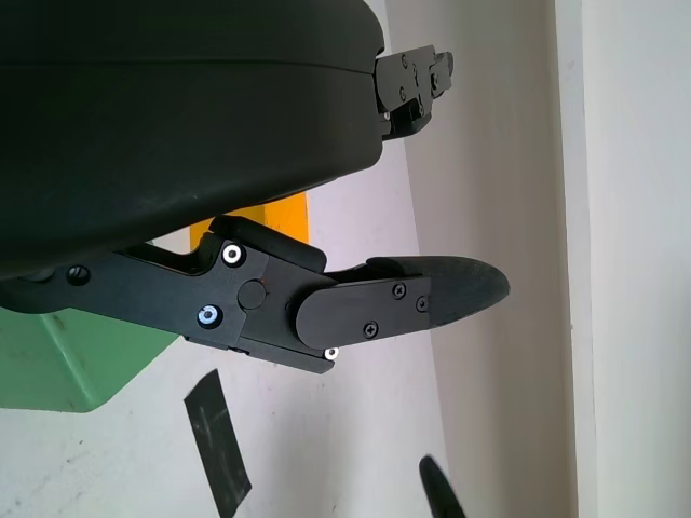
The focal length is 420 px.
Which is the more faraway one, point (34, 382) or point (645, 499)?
Point (645, 499).
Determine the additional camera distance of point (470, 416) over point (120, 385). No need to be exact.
I'd say 59 cm.
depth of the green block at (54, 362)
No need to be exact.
The depth is 11 cm.
